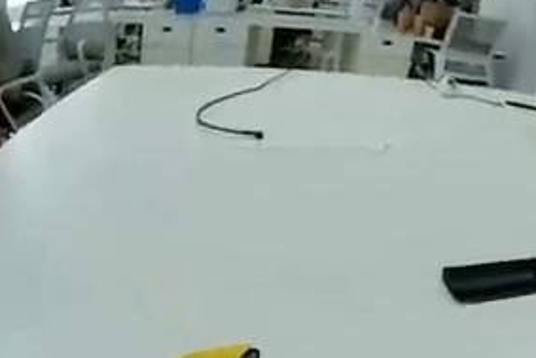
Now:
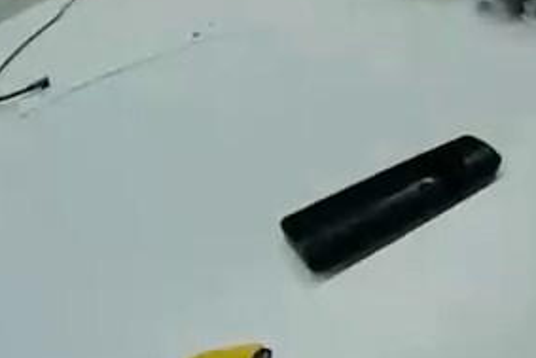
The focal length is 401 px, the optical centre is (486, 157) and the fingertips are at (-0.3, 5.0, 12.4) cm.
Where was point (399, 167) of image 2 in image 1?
[522, 261]
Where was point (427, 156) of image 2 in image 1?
out of view
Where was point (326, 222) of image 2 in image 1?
[471, 276]
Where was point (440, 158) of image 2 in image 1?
out of view
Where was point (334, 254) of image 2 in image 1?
[471, 294]
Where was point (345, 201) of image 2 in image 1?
[484, 269]
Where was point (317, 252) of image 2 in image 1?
[461, 290]
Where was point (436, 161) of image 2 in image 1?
out of view
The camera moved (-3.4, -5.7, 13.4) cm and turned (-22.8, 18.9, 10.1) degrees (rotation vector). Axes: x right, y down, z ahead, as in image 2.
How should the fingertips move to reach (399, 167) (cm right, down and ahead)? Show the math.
Match in image 1: (522, 261)
Lens distortion: small
Without the rotation = (522, 261) rotated by (22.8, -18.9, -10.1) degrees = (391, 103)
Disparity in y = 103 - 167 = -64 px
Pixels from centre = 103 - 157 = -54 px
Depth = (focal length × move down - pixels from centre × move ahead) / disparity = (401 × (-5.7) - (-54) × 13.4) / (-64) = (-2285.7 - (-723.6)) / (-64) = -1562.1 / (-64) = 24.4 cm
Right of the camera ≈ -5.5 cm
Down from the camera ≈ 0.6 cm
From the fingertips = (right, down, depth) - fingertips = (-5.5, 0.6, 24.4) - (-0.3, 5.0, 12.4) = (-5.2, -4.4, 12.0) cm
Between the fingers? no
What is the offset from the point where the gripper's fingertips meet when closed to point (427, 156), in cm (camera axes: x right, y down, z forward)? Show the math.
Match in image 1: out of view, so can't triangulate
Depth by eye ≈ 26.4 cm
Right of the camera = (x - centre x) × depth / focal length = (427 - 486) × 26.4 / 401 = -3.9 cm
Down from the camera = (y - centre y) × depth / focal length = (156 - 157) × 26.4 / 401 = -0.1 cm
From the fingertips = (right, down, depth) - fingertips = (-3.9, -0.1, 26.4) - (-0.3, 5.0, 12.4) = (-3.6, -5.1, 14.0) cm
Between the fingers? no
